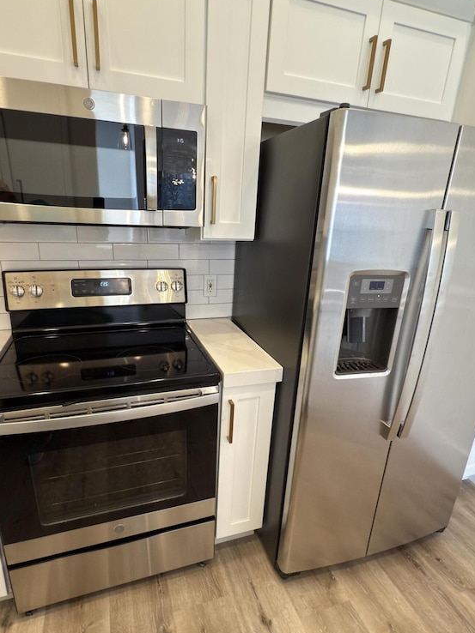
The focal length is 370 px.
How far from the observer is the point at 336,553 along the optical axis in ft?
4.98

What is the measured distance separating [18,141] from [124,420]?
3.04 feet

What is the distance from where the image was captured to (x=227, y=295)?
6.27 ft

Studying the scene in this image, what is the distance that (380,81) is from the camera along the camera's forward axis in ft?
4.92

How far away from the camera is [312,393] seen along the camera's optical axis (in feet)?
4.08

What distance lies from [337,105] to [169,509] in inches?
67.1

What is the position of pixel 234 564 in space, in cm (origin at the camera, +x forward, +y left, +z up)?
(158, 1, -109)

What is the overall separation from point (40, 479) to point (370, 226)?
4.26 feet

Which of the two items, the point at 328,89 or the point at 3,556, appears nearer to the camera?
the point at 3,556

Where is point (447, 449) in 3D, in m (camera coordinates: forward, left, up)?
(1.55, -0.88, -0.56)

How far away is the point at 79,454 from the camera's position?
1183 millimetres

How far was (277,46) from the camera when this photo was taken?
1.36 metres

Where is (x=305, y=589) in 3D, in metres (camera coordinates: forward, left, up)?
(1.50, -0.28, -1.14)

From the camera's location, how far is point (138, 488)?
1.32 m

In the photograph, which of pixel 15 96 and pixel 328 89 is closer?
pixel 15 96

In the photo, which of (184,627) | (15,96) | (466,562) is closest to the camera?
(15,96)

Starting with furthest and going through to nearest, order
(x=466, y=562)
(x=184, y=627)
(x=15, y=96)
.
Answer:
(x=466, y=562), (x=184, y=627), (x=15, y=96)

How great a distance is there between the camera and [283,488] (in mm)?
1422

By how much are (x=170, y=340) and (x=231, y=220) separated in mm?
569

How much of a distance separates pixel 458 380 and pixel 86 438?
54.2 inches

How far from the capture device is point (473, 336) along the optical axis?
1401 mm

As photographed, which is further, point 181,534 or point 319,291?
point 181,534

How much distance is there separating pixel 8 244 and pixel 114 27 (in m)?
0.88
